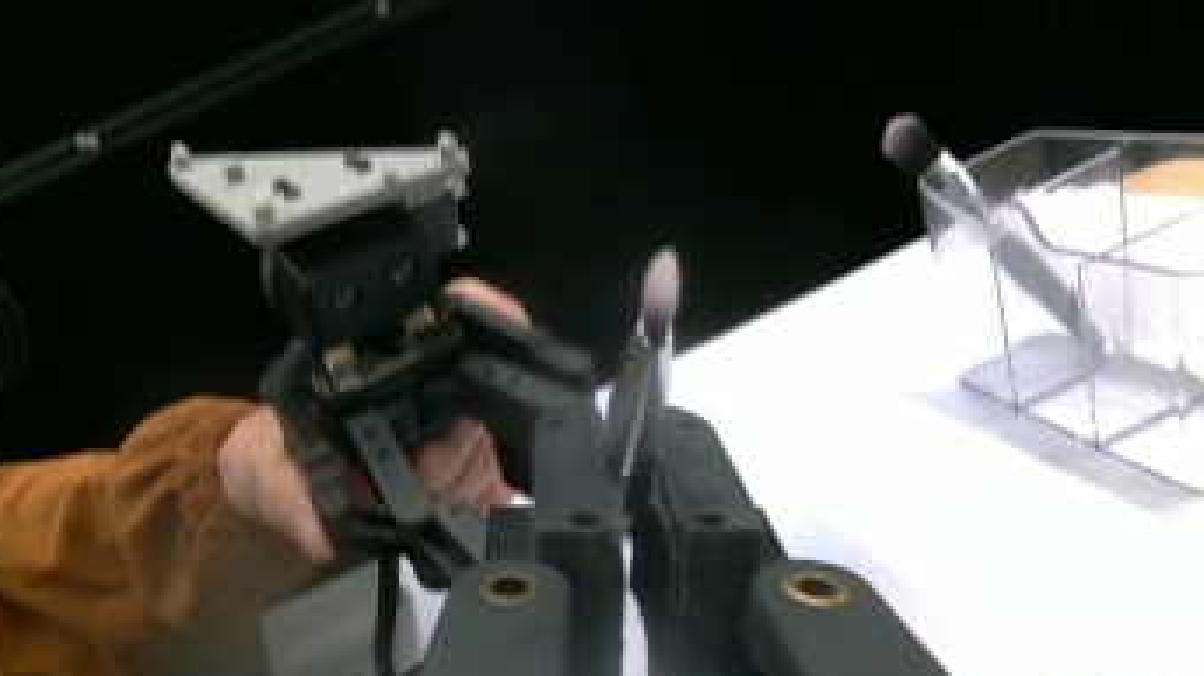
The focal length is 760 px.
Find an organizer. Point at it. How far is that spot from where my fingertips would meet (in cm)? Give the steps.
Where the fingertips would meet: at (608, 477), depth ≈ 11.2 cm
Organizer: at (1128, 383), depth ≈ 26.3 cm
Forward = object depth - fingertip depth = 26.3 - 11.2 = 15.1 cm
Right of the fingertips ≈ 19.4 cm
Down from the fingertips ≈ -2.1 cm
Straight-line distance = sqrt(forward^2 + right^2 + down^2) = sqrt(15.1^2 + 19.4^2 + (-2.1)^2) = 24.7 cm
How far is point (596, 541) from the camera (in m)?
0.079
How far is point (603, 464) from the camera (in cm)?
9.1
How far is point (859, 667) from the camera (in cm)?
6.1
